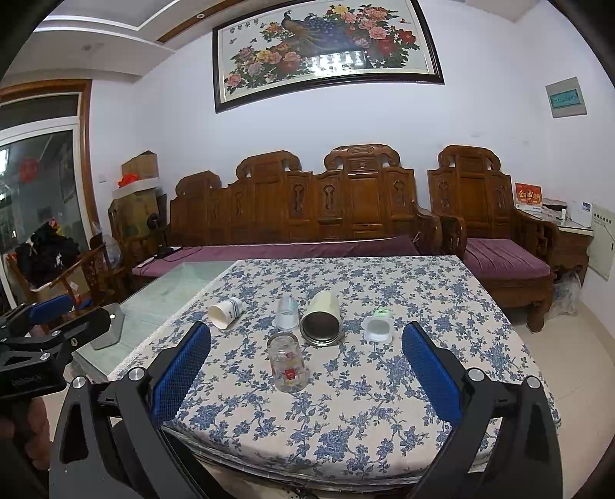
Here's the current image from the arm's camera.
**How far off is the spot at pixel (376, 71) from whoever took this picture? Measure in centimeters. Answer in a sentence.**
The distance between the lens and the spot at pixel (376, 71) is 124.0 cm.

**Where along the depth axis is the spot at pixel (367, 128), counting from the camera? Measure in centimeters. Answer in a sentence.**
The camera is separated from the spot at pixel (367, 128) by 142.4 cm.

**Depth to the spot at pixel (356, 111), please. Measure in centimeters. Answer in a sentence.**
Along the camera's viewing axis, the spot at pixel (356, 111) is 140.1 cm out.

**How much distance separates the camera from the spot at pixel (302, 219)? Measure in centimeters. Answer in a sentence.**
Relative to the camera, the spot at pixel (302, 219) sits at a depth of 166.3 cm.

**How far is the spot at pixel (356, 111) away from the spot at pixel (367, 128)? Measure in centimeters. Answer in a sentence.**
Taking depth into account, the spot at pixel (356, 111) and the spot at pixel (367, 128) are 14.4 cm apart.

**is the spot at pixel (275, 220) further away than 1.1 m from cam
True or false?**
True.

